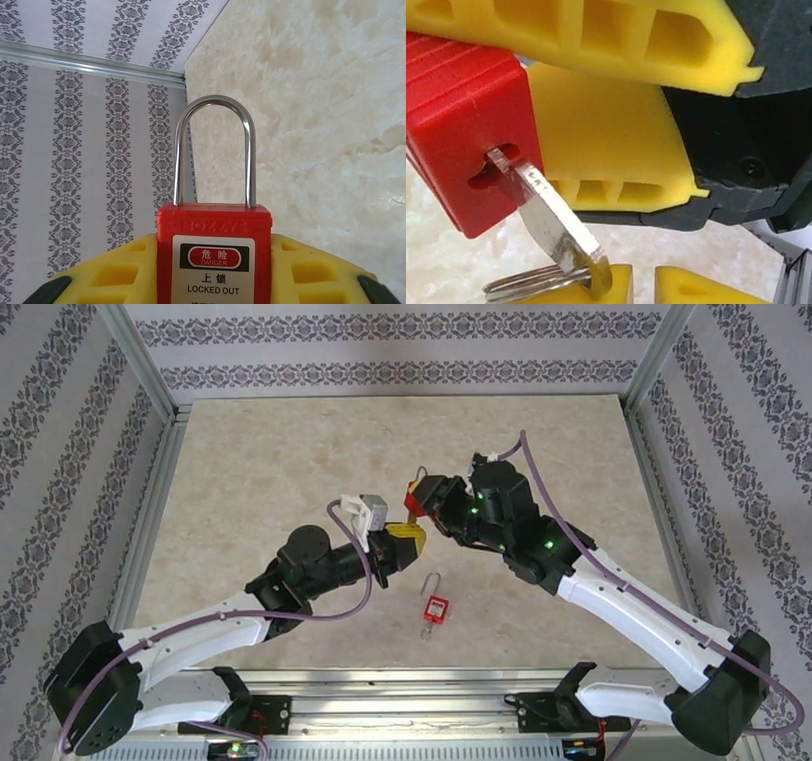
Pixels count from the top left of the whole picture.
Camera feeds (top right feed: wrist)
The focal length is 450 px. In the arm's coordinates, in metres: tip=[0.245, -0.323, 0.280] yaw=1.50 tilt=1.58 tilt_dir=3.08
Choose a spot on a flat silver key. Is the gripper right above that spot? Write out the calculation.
Flat silver key: pixel (550, 223)
Spot straight below the gripper: (645, 286)
Error right in the picture: about -0.026 m
Error up in the picture: about -0.012 m, ignoring height (the point only appears above the landing spot because of the viewpoint)
Picture right, in the arm's axes = (cos(yaw), sin(yaw)) = (cos(1.50), sin(1.50)) = (0.071, 0.997)
Picture up, in the arm's axes = (-sin(yaw), cos(yaw)) = (-0.997, 0.071)
Move = error right * picture right + error up * picture up = -0.026 * (0.071, 0.997) + (-0.012) * (-0.997, 0.071) = (0.010, -0.027) m
Goal = tip + move = (0.245, -0.323) + (0.010, -0.027) = (0.255, -0.350) m
Length of the move = sqrt(0.010^2 + (-0.027)^2) = 0.029 m
Lined up (within 0.02 m)? 0.029 >= 0.02, so no
